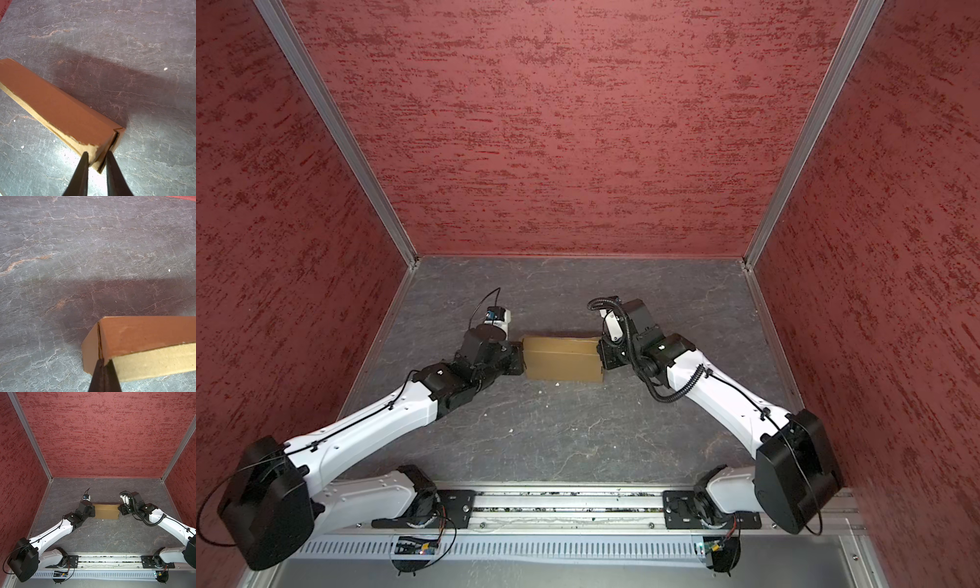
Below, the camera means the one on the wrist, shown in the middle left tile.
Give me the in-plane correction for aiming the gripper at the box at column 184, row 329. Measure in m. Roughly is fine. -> Right 0.07 m, up 0.00 m.
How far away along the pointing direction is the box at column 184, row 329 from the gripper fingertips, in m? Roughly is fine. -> 0.03 m.
